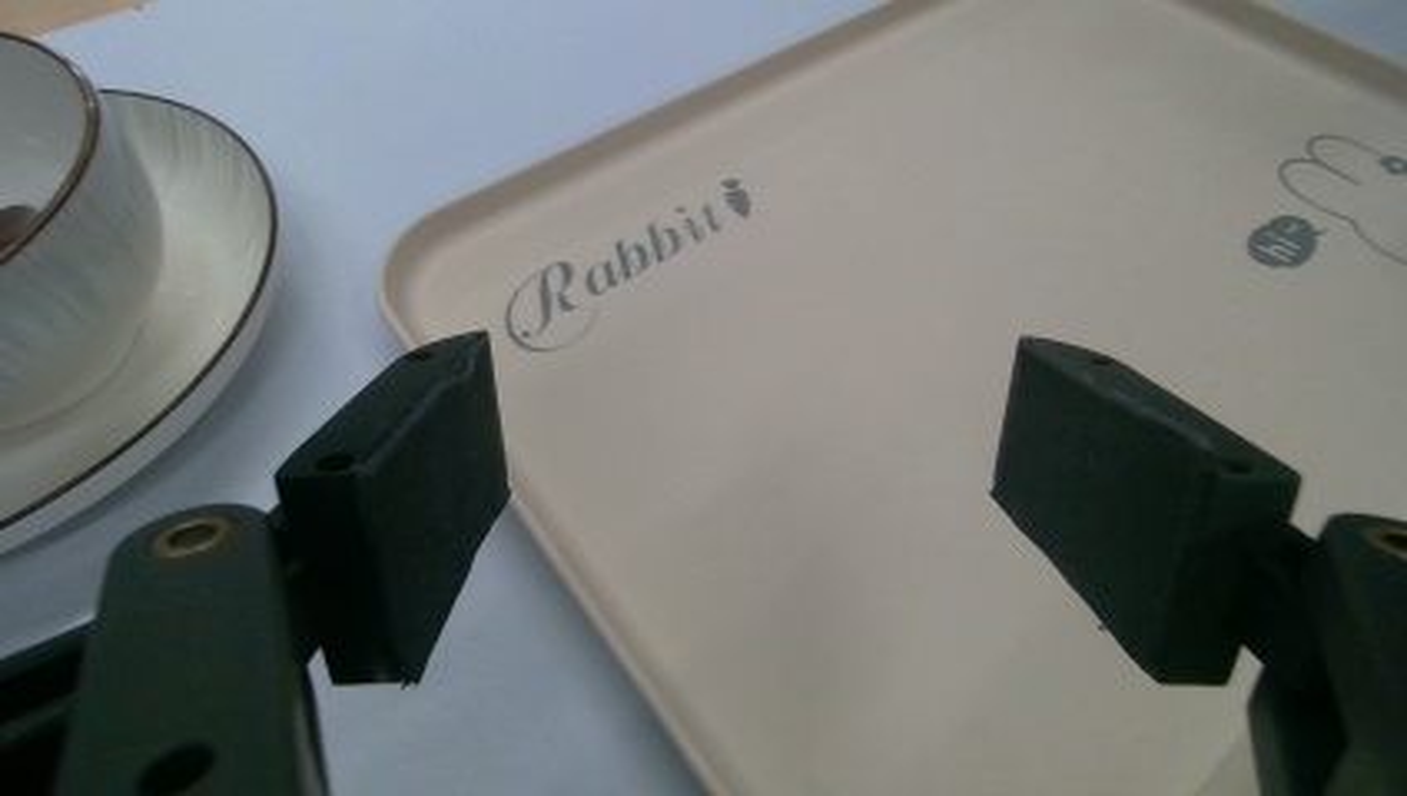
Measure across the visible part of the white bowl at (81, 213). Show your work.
Actual size ~ 8.1 cm
Edges: (81, 74), (81, 396)
Size in the image = 396 - 74 = 322 px
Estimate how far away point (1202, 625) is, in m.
0.077
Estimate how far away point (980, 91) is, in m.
0.296
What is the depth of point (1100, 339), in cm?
22.7
